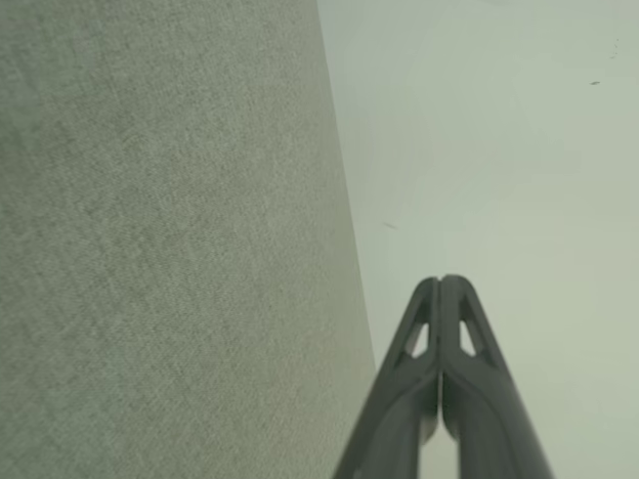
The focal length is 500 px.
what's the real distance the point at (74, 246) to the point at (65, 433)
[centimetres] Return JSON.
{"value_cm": 6.3}
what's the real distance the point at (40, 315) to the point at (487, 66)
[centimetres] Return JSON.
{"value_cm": 43.4}
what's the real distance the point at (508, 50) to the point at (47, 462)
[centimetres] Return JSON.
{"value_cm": 46.9}
